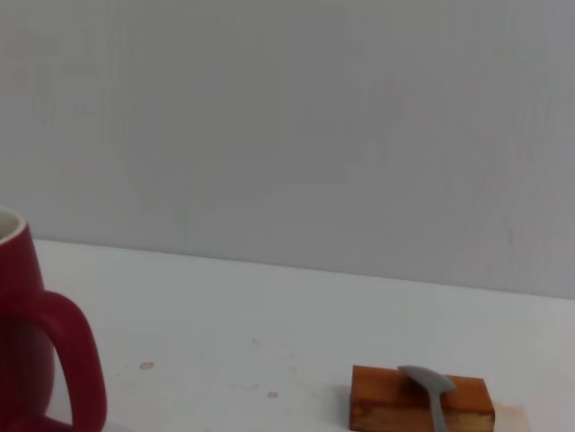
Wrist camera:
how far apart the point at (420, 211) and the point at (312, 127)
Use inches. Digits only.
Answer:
3.7
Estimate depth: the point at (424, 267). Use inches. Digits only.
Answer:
17.3
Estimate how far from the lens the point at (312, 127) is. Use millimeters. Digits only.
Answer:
422
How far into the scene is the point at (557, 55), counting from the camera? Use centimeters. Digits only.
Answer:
37.7
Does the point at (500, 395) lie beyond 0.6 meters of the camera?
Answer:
no
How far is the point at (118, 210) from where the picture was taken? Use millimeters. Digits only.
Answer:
476
